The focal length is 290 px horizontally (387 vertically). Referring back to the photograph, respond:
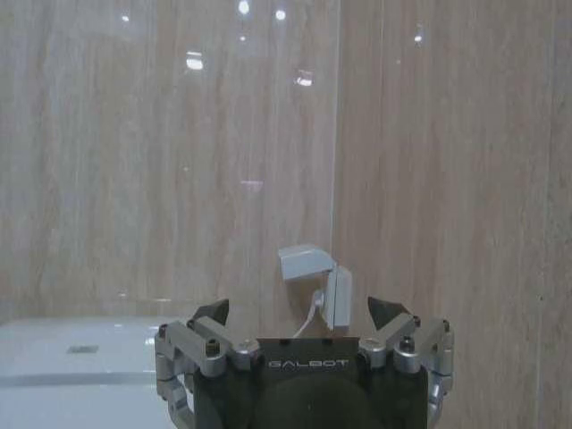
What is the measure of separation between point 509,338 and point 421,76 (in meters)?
0.27

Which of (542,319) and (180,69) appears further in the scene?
(180,69)

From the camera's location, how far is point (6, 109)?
2.079 feet

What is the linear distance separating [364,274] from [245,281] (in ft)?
0.93

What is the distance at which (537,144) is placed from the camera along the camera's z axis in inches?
9.38

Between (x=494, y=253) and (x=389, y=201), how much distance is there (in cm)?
21.8

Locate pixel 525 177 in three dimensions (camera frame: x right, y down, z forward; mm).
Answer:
(199, -28, 247)

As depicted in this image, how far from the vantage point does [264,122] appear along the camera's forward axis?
0.72 m

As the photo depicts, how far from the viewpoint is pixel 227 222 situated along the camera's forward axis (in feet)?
2.31

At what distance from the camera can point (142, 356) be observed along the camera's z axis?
40.2cm

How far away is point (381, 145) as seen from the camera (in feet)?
1.71

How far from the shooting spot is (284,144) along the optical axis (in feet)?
2.39

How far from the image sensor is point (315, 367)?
0.396 feet

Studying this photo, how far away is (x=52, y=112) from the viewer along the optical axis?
25.64 inches

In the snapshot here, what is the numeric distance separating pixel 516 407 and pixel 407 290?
0.18 metres

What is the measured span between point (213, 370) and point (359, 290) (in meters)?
0.51

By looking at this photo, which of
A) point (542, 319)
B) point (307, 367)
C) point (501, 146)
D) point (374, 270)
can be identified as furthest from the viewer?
point (374, 270)

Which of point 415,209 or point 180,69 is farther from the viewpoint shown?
point 180,69

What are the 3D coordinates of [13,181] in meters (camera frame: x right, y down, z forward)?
(-0.614, -0.066, 0.633)

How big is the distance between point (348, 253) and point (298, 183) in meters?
0.18

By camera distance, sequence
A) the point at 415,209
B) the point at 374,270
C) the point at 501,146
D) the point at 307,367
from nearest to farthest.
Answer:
1. the point at 307,367
2. the point at 501,146
3. the point at 415,209
4. the point at 374,270

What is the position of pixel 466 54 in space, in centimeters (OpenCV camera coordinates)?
(19.2, -13.8, 31.9)

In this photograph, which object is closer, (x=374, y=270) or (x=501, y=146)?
(x=501, y=146)
